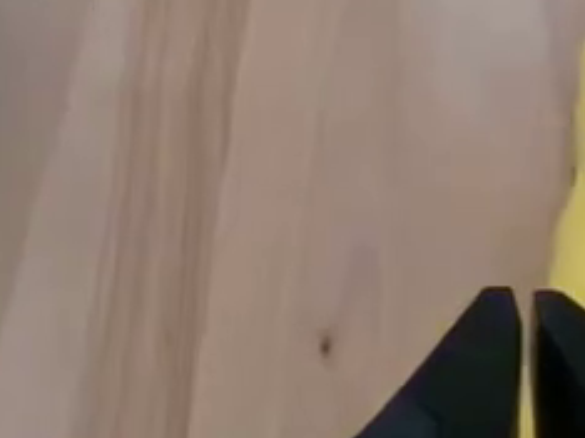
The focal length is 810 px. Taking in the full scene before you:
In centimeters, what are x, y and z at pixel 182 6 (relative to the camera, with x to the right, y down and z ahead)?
(-3.2, -6.5, 25.8)

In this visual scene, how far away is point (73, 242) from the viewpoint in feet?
0.709

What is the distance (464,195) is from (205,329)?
7.4cm

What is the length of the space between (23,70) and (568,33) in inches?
6.34

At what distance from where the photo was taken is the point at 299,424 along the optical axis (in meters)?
0.185

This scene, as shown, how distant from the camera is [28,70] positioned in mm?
248

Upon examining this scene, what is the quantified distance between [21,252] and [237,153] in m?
0.059

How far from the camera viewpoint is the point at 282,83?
9.38 inches

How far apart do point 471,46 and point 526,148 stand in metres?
0.041

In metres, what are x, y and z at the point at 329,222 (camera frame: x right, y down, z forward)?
(0.010, 0.001, 0.212)

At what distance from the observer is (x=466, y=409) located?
0.226ft

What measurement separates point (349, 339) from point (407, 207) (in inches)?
1.57

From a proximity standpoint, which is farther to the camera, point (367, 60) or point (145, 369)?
point (367, 60)

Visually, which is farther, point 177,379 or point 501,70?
point 501,70

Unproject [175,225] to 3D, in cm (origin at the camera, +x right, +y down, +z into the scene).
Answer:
(-2.8, 0.1, 21.6)

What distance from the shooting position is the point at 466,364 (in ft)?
0.256

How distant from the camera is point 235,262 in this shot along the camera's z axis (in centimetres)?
20.8

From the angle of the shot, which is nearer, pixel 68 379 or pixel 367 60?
pixel 68 379

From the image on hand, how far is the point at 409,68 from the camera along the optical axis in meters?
0.237

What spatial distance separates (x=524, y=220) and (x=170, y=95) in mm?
105

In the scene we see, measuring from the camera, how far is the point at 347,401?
186 millimetres
